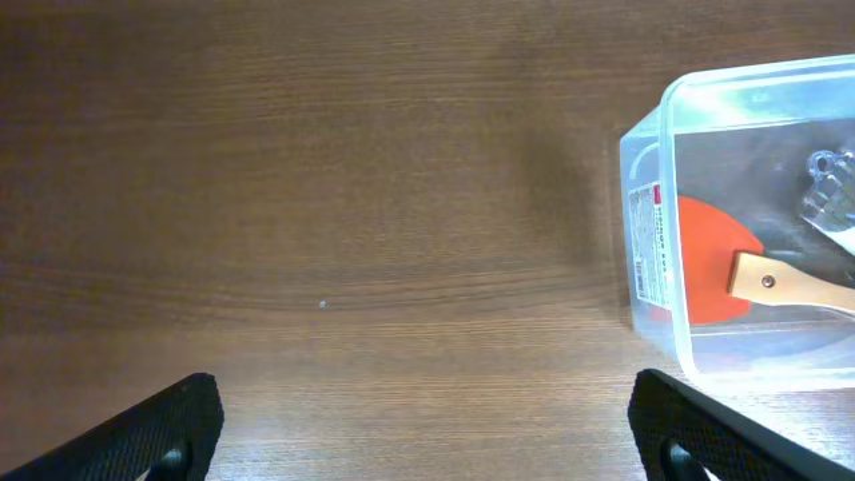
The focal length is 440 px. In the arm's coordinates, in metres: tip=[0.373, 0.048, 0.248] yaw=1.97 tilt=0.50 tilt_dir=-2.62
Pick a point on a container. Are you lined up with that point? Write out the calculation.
Container: at (728, 254)
Where the gripper would land: (448, 295)
Offset right in the picture ≈ 0.214 m
Offset up in the picture ≈ 0.037 m
Picture right, in the arm's axes = (cos(yaw), sin(yaw)) = (cos(1.97), sin(1.97)) = (-0.389, 0.921)
Picture up, in the arm's axes = (-sin(yaw), cos(yaw)) = (-0.921, -0.389)
Move = offset right × picture right + offset up × picture up = 0.214 × (-0.389, 0.921) + 0.037 × (-0.921, -0.389) = (-0.117, 0.183) m
New position = tip + move = (0.373, 0.048) + (-0.117, 0.183) = (0.256, 0.231) m
Distance to move = √((-0.117)² + 0.183²) = 0.217 m
Lined up (within 0.02 m)? 0.217 ≥ 0.02, so no
